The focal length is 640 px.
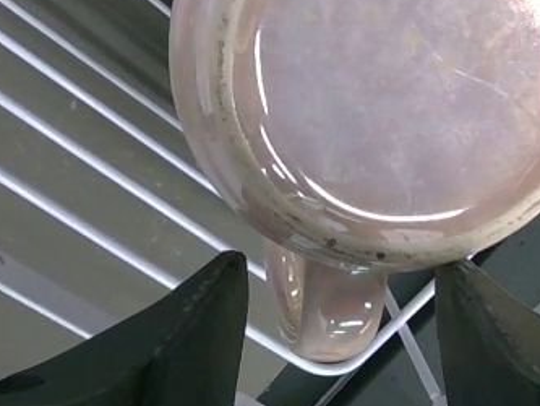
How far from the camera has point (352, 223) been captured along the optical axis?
0.379 ft

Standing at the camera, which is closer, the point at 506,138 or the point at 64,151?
the point at 506,138

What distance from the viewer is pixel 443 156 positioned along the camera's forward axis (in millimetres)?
111

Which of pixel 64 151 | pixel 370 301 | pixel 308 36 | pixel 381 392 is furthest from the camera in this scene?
pixel 381 392

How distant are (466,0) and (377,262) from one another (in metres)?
0.051

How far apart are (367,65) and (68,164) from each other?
0.576 feet

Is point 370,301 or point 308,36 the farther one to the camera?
point 370,301

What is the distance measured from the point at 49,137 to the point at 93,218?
0.037 metres

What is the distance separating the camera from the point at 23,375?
84 millimetres

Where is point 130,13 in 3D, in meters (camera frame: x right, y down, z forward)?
(-0.049, -0.067, 0.229)

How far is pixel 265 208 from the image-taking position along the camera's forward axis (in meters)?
0.116

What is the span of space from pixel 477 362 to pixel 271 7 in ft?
0.214

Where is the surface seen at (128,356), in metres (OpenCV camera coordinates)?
(-0.019, 0.021, 0.089)

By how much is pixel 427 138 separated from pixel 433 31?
0.019 metres

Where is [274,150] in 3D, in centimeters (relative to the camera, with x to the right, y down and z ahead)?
(0.1, -0.9, 11.0)

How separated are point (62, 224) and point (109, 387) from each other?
0.656ft

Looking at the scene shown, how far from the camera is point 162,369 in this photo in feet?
0.284

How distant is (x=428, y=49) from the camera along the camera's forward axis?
0.340 feet

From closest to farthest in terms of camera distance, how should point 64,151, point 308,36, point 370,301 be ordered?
1. point 308,36
2. point 370,301
3. point 64,151

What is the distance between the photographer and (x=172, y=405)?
91 mm

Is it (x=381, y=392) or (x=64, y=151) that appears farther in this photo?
(x=381, y=392)

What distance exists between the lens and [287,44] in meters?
0.103

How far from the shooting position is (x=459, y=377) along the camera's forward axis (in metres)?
0.113
